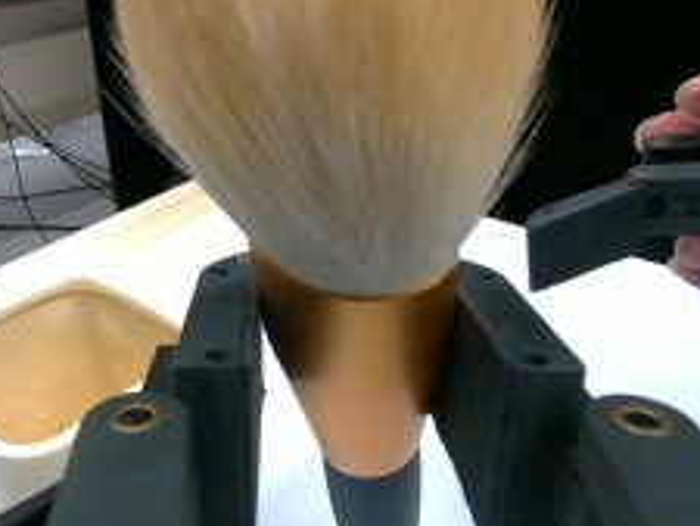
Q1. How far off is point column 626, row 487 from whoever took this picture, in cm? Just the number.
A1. 6.0

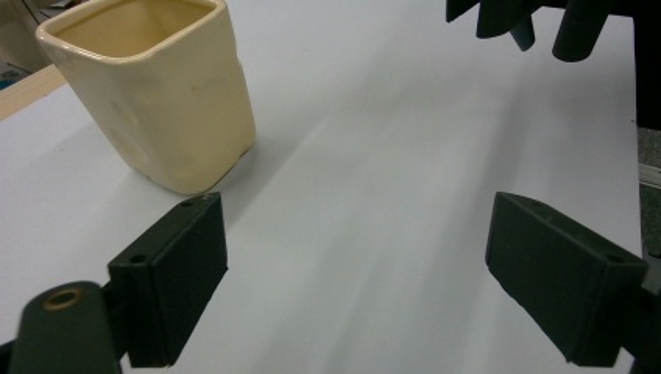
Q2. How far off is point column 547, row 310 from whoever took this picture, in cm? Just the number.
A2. 6.4

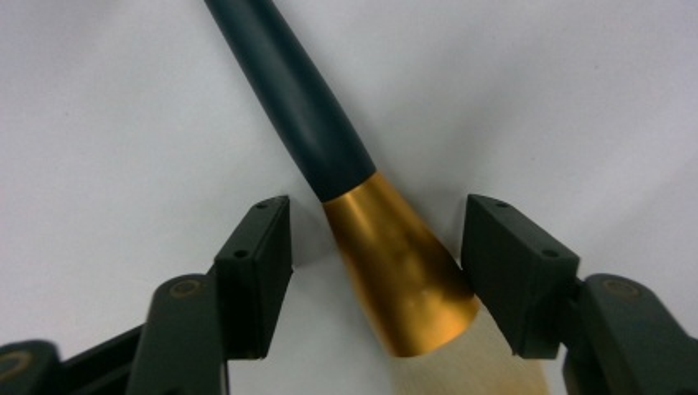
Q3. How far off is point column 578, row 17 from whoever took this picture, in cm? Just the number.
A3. 9.0

